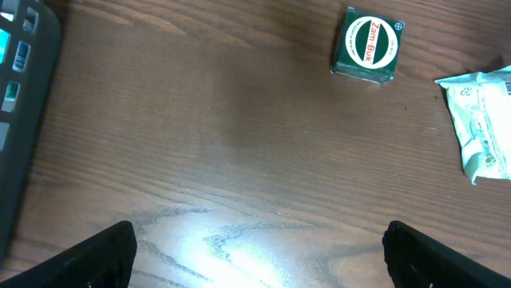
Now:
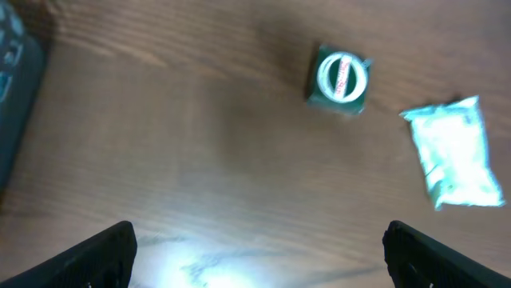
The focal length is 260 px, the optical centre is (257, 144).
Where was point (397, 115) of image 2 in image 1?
[431, 83]
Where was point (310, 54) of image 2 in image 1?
[337, 18]
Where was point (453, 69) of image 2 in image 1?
[498, 30]
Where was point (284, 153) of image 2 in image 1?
[308, 123]
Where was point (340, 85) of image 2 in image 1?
[371, 48]
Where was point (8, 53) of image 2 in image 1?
[26, 21]
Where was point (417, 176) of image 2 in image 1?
[451, 148]
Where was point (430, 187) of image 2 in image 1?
[466, 160]
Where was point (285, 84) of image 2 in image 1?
[309, 51]
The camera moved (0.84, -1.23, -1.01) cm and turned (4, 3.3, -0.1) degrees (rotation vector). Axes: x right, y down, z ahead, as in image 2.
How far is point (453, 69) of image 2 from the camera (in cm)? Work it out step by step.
Match in image 1: (498, 30)
Lens distortion: small
Corrected for the turn = (498, 30) rotated by (-4, -3.3, 0.1) degrees = (466, 56)
Disparity in x = 466 - 453 = 13 px
Pixels from centre = 466 - 257 = 209 px
Depth = (focal length * move right - pixels from centre * move ahead) / disparity = (260 * 0.84 - 209 * (-1.01)) / 13 = (218.4 - (-211.09)) / 13 = 429.49 / 13 = 33.0 cm
